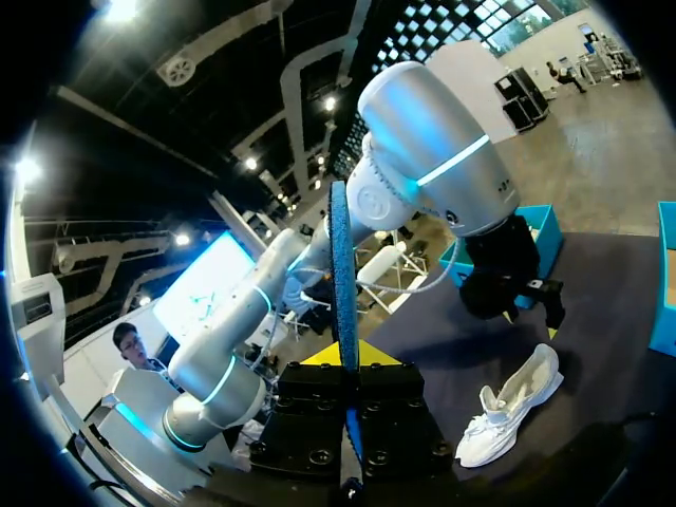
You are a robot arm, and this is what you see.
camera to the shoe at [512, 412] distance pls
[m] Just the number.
0.24
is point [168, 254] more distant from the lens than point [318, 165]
no
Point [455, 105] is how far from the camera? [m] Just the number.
0.15
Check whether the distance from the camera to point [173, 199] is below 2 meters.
no
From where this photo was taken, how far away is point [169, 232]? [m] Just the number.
4.51
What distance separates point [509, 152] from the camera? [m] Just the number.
3.28
